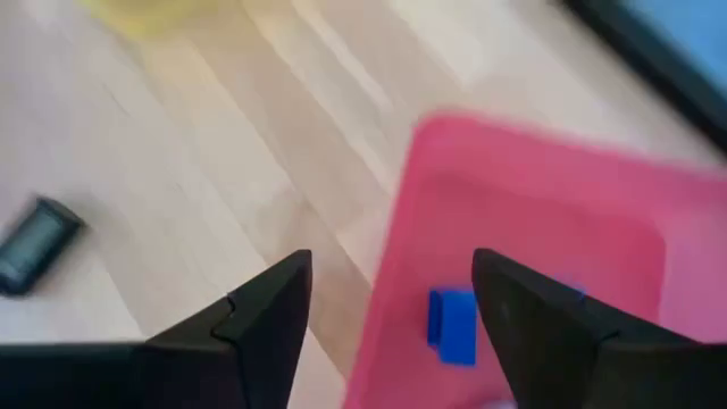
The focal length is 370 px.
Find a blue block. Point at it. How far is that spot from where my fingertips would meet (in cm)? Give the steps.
Where the fingertips would meet: at (397, 265), depth ≈ 10.9 cm
Blue block: at (452, 323), depth ≈ 17.5 cm
Ahead = object depth - fingertip depth = 17.5 - 10.9 = 6.6 cm
Right of the fingertips ≈ 3.3 cm
Down from the fingertips ≈ 3.9 cm
Total distance = sqrt(ahead^2 + right^2 + down^2) = sqrt(6.6^2 + 3.3^2 + 3.9^2) = 8.3 cm
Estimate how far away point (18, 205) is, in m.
0.267
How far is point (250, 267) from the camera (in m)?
0.249
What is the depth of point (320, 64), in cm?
27.9
